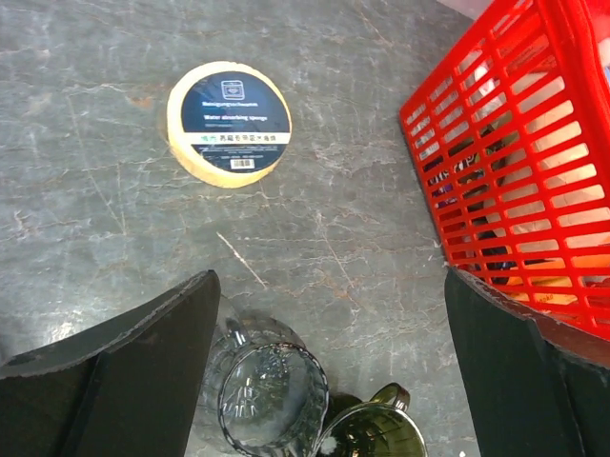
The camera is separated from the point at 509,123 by 318 millimetres.
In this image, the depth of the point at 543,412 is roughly 77 millimetres.
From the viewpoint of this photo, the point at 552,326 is 89 millimetres away.
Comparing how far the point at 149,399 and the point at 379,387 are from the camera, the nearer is the point at 149,399.
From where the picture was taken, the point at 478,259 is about 396 millimetres away.
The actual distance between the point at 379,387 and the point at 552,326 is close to 344 millimetres.
